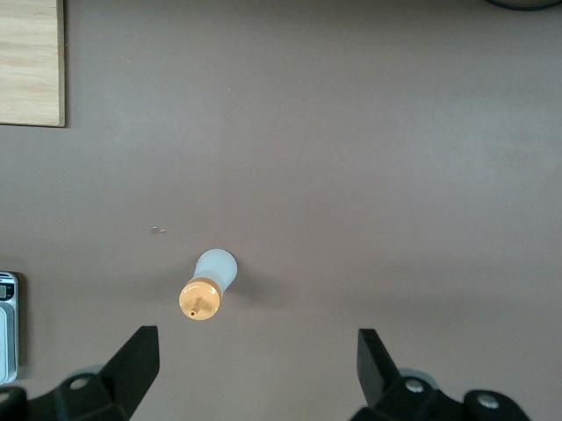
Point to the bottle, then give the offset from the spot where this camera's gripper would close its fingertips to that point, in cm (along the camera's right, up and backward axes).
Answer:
[208,286], offset (-8.7, -3.7, -27.9)

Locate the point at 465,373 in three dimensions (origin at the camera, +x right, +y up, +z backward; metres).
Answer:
(0.337, -0.298, -0.621)

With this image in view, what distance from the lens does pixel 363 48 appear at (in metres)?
0.56

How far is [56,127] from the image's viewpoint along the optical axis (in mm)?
577

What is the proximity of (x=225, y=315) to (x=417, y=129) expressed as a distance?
0.47 meters

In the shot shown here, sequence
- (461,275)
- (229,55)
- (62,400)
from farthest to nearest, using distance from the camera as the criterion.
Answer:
(461,275), (229,55), (62,400)

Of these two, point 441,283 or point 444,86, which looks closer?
point 444,86

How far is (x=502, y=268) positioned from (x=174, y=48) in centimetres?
68.4

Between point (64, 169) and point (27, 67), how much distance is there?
0.17m

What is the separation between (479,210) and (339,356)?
36.1 centimetres

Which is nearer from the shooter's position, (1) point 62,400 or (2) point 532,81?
(1) point 62,400

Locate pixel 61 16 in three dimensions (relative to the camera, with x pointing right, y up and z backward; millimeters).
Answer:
(-364, 321, -551)

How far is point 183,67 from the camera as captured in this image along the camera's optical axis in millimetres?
565

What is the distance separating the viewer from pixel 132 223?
0.59 meters

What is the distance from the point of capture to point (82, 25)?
55.8 cm

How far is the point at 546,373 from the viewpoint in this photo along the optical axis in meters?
0.62

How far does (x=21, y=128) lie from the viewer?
0.58 meters

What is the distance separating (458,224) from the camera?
0.59 m
